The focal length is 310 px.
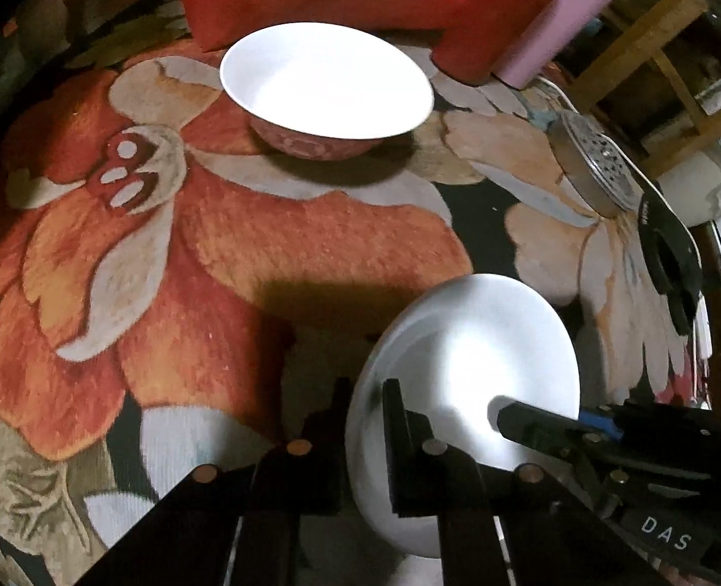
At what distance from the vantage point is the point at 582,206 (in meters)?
0.253

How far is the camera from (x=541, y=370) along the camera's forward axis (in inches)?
4.93

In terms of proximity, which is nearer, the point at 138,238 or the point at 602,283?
the point at 138,238

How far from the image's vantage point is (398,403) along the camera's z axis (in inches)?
3.92

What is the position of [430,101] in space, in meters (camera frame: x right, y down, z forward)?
(0.036, -0.103, 0.141)

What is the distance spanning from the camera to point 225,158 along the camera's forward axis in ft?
0.504

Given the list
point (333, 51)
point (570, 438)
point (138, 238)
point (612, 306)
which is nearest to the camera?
point (570, 438)

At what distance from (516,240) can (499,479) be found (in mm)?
177

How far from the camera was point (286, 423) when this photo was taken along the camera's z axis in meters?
0.127

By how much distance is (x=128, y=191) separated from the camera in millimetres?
131

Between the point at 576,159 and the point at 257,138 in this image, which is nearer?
the point at 257,138

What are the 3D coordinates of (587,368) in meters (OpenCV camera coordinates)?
(0.177, 0.057, 0.192)

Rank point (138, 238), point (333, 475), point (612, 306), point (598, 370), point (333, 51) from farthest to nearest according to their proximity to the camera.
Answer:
point (612, 306) → point (598, 370) → point (333, 51) → point (138, 238) → point (333, 475)

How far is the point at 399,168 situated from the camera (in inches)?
7.33

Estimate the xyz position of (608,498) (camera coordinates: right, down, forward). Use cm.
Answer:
(7.8, 6.3, 5.8)

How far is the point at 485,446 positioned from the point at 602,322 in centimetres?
17.6

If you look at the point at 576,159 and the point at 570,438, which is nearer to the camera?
the point at 570,438

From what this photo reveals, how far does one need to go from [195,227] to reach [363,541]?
17.7 cm

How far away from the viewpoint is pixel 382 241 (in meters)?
0.167

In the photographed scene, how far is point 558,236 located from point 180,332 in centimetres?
27.3

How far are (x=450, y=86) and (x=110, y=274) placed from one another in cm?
30.4

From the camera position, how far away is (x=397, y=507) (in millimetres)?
61

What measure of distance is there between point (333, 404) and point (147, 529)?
0.319 feet
